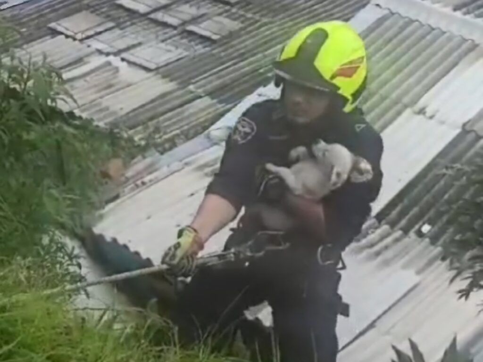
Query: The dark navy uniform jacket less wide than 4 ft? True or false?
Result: true
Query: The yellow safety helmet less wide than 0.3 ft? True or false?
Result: false
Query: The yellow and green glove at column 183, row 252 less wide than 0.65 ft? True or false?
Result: true
